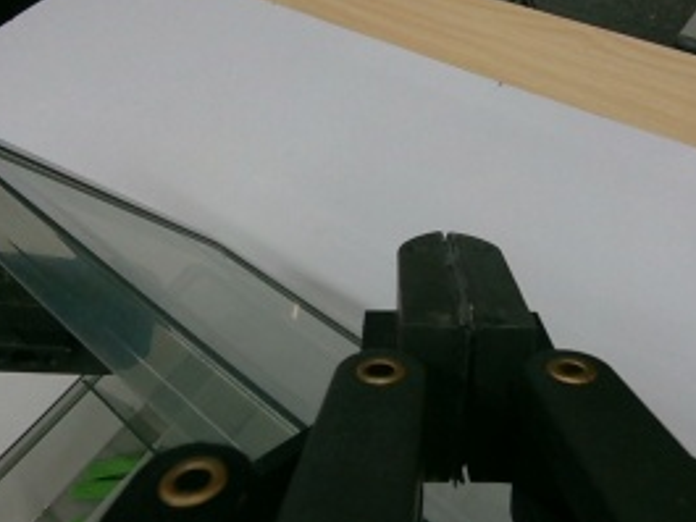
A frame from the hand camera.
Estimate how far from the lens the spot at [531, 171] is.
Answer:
about 11.6 in
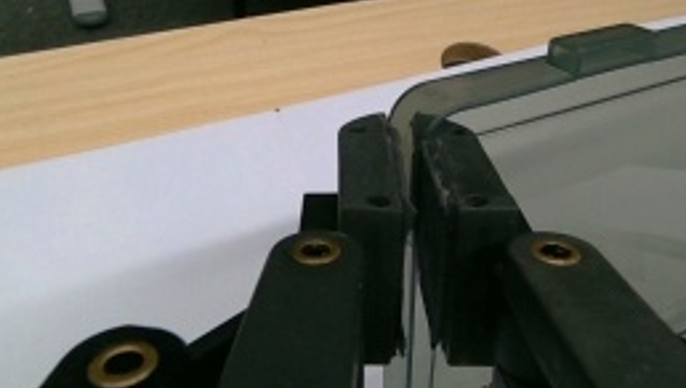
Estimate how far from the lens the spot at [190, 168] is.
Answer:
about 10.8 in
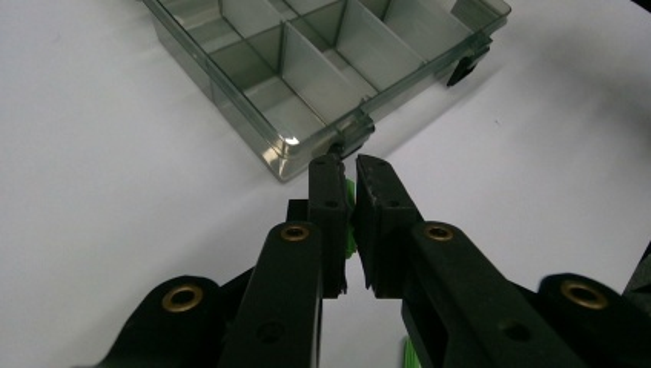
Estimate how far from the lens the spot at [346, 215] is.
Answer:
about 3.2 in
